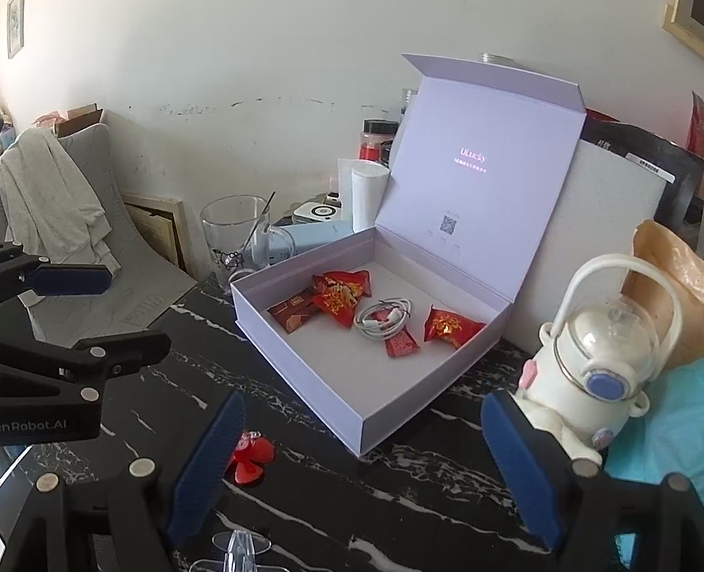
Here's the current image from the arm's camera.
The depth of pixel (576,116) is 29.2 centimetres.
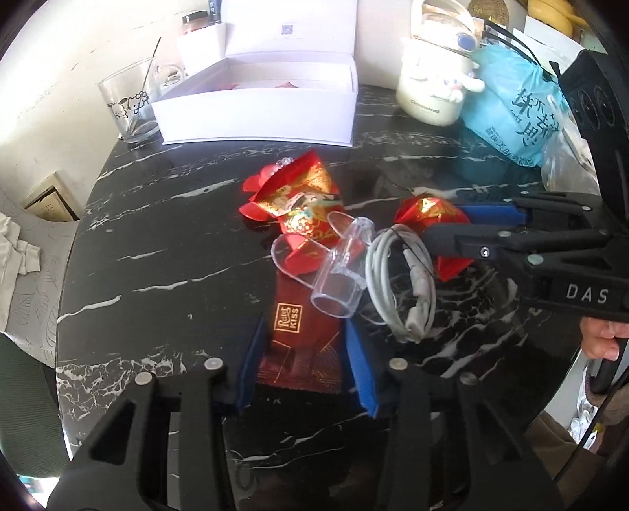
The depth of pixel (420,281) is 11.1 centimetres.
